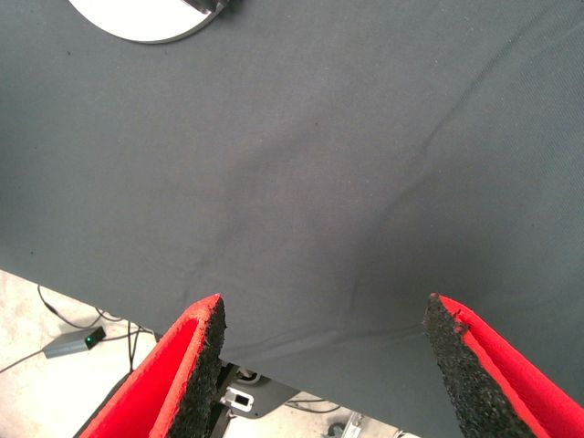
<question>how far past the spot at pixel (x=155, y=269) is the spot at pixel (x=23, y=314), depth-wise
Measure in centimetres.</question>
<answer>132.0 cm</answer>
<question>Range to the spot at pixel (x=175, y=78)? Measure in centimetres.</question>
<answer>22.6 cm</answer>
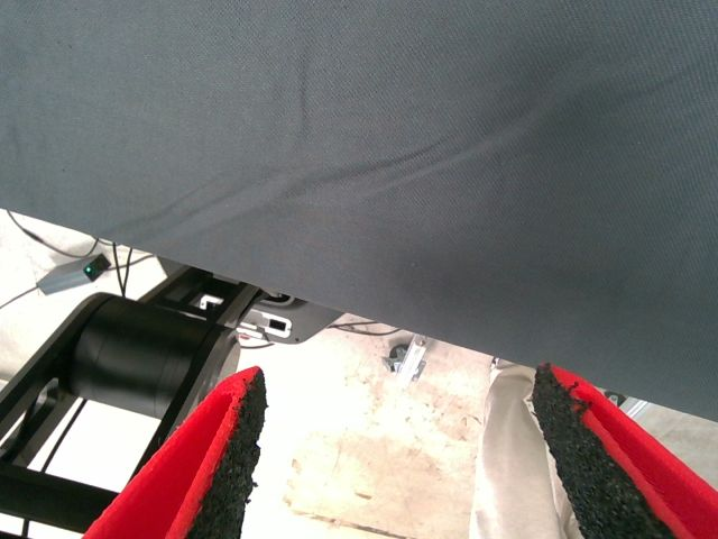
<question>Range to the spot at pixel (x=237, y=122)? Measure in centimetres.</question>
<answer>16.5 cm</answer>
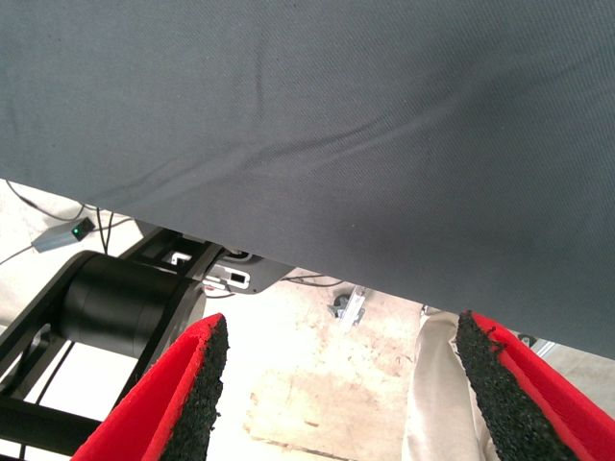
<question>Range to the spot at pixel (x=586, y=144)? Measure in centimetres.</question>
<answer>15.3 cm</answer>
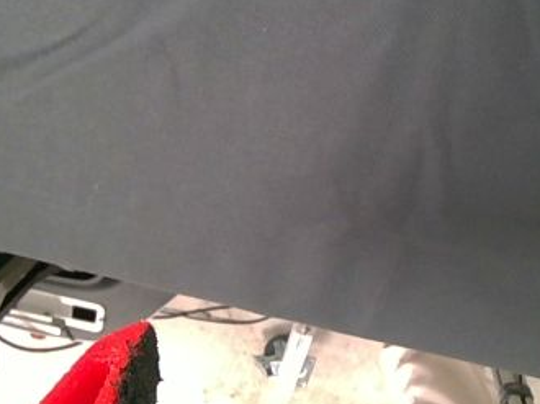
<question>Range to the spot at pixel (x=477, y=15)? Measure in centimetres.</question>
<answer>17.6 cm</answer>
